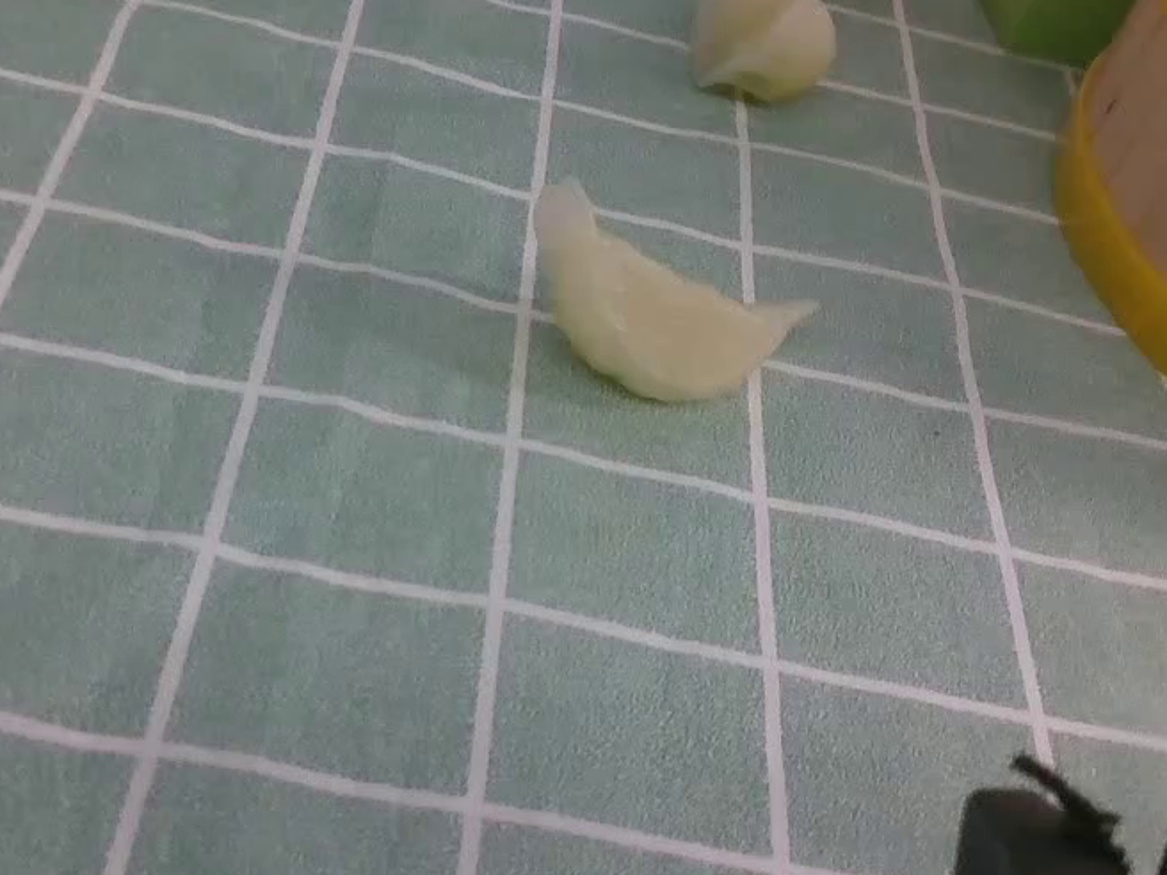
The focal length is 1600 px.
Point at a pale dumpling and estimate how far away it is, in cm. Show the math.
Position in the image: (765, 24)
Opposite edges: (698, 12), (835, 44)
Size in pixels = sqrt((835 - 698)**2 + (44 - 12)**2) = 141 px
True size ~ 3.7 cm
Distance from the camera = focal length * true size / size in pixels = 1600 * 3.7 / 141 = 42.0 cm
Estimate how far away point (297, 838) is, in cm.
23.6
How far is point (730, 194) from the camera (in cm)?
37.6
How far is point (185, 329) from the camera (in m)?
0.302
